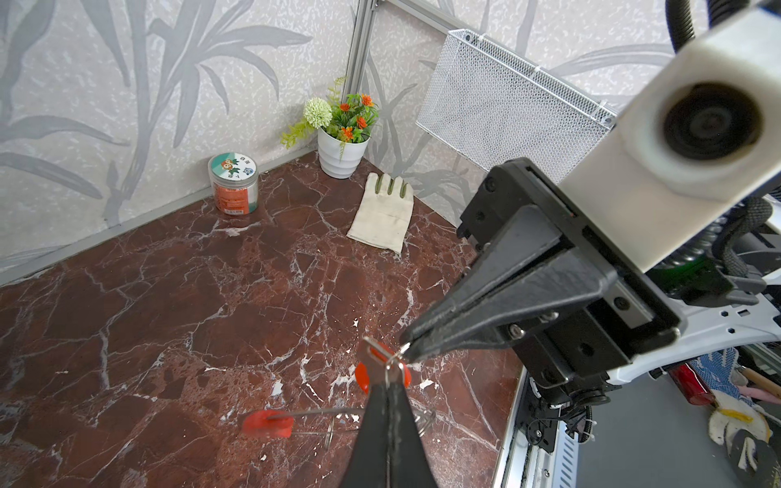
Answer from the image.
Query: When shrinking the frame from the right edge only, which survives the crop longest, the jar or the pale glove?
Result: the jar
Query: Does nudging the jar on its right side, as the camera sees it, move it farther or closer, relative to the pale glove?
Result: farther
